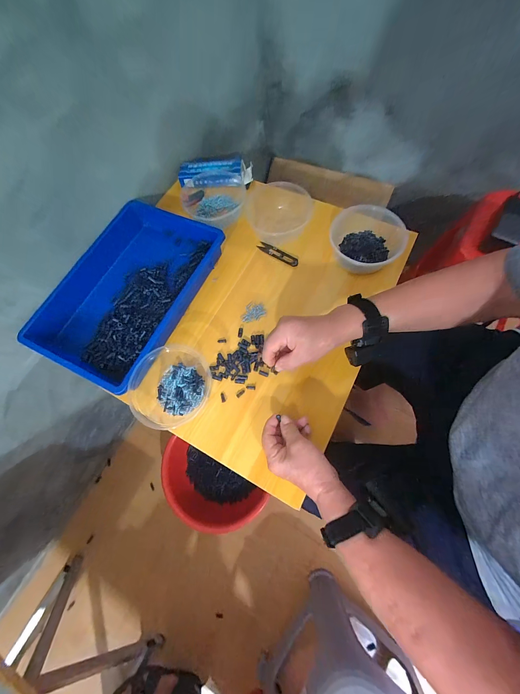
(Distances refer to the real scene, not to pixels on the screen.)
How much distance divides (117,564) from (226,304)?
3.121 ft

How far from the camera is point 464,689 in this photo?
20.3 cm

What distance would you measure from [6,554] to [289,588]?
0.852m

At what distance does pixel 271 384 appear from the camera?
46.3 cm

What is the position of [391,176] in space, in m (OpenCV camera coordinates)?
(0.426, -0.554, 0.834)

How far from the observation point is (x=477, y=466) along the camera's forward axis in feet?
0.934

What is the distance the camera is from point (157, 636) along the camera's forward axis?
2.451 ft

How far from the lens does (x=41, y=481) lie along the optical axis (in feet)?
2.670

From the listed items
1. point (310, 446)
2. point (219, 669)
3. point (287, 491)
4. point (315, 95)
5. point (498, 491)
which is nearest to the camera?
point (498, 491)

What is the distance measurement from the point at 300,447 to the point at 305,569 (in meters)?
0.681

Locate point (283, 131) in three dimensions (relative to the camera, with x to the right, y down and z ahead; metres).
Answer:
(0.076, -0.684, 0.815)

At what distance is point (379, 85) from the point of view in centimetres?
60.8

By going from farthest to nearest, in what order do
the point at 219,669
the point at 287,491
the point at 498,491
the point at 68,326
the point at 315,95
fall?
the point at 219,669 > the point at 315,95 > the point at 68,326 > the point at 287,491 > the point at 498,491

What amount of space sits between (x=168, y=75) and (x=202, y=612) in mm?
1426

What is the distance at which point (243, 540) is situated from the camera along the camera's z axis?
0.839 m

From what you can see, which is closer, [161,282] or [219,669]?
[161,282]

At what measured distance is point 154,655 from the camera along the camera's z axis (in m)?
0.714

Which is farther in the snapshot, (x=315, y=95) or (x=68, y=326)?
(x=315, y=95)

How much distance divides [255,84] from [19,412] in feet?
3.134

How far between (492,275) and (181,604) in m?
1.128

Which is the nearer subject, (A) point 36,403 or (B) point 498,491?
(B) point 498,491

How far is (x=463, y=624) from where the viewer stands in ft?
0.739

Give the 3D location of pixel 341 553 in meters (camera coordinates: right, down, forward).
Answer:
(0.093, 0.234, 0.292)
